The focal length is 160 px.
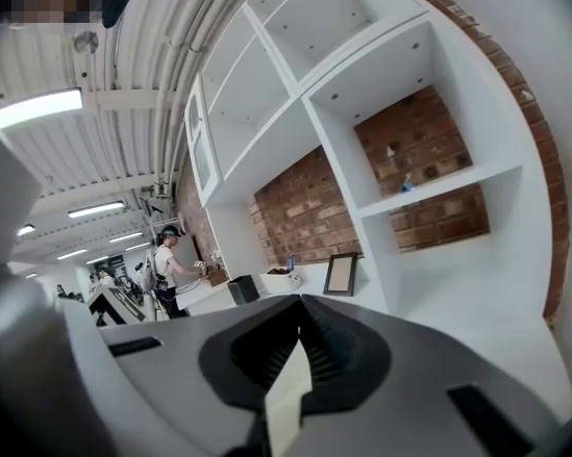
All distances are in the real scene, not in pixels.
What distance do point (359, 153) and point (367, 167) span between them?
39 millimetres

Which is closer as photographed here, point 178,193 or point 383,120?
point 383,120

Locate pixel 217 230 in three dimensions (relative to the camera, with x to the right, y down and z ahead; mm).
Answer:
(-344, 13, 762)

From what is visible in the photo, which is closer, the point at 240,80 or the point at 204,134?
the point at 240,80

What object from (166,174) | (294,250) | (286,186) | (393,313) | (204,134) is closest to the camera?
(393,313)

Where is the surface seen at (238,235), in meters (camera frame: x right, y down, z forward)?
(-0.255, 0.040, 0.826)

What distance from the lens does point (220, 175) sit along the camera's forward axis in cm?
53.9

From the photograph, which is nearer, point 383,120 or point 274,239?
point 383,120

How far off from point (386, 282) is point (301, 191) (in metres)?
0.52

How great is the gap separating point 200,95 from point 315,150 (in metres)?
0.58

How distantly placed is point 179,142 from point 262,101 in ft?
5.70

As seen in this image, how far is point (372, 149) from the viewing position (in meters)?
0.43

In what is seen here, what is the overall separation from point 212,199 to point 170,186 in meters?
2.72

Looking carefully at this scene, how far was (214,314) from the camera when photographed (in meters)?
0.07

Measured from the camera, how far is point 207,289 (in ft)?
4.22

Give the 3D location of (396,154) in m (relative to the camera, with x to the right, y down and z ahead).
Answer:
(0.333, -0.223, 0.382)

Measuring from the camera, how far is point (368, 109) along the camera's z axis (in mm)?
305

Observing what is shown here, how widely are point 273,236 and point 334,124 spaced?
2.352 feet

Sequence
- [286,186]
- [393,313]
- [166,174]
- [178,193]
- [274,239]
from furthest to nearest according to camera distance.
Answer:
1. [178,193]
2. [166,174]
3. [274,239]
4. [286,186]
5. [393,313]

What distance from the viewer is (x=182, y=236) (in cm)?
236.0

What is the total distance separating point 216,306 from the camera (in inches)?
43.98

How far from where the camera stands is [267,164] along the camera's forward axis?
0.53m

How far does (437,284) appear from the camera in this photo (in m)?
0.27
